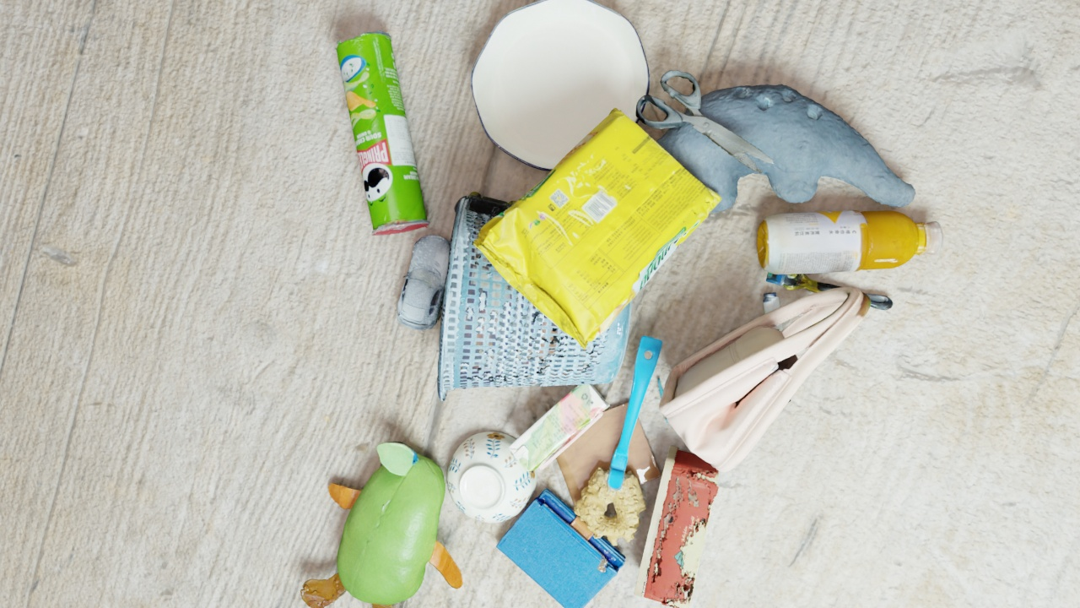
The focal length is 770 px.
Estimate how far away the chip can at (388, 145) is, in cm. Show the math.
Edge pixels: (360, 35), (402, 232)
Actual span across the line of sight ≈ 24.5 cm
Apparent span = sqrt((402 - 360)^2 + (232 - 35)^2) = 201 px
Distance = focal length * actual span / apparent span = 770 * 24.5 / 201 = 93.9 cm
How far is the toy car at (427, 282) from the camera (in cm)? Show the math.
Edge pixels: (436, 235), (413, 328)
Actual span across the line of sight ≈ 11.9 cm
Apparent span = sqrt((436 - 413)^2 + (328 - 235)^2) = 96 px
Distance = focal length * actual span / apparent span = 770 * 11.9 / 96 = 95.4 cm
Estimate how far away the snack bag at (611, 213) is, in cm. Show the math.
Edge pixels: (663, 147), (526, 299)
Actual span across the line of sight ≈ 20.7 cm
Apparent span = sqrt((663 - 526)^2 + (299 - 147)^2) = 205 px
Distance = focal length * actual span / apparent span = 770 * 20.7 / 205 = 77.8 cm
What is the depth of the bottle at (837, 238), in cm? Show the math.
Edge pixels: (756, 245), (941, 237)
Actual span across the line of sight ≈ 20.5 cm
Apparent span = sqrt((941 - 756)^2 + (245 - 237)^2) = 185 px
Distance = focal length * actual span / apparent span = 770 * 20.5 / 185 = 85.3 cm
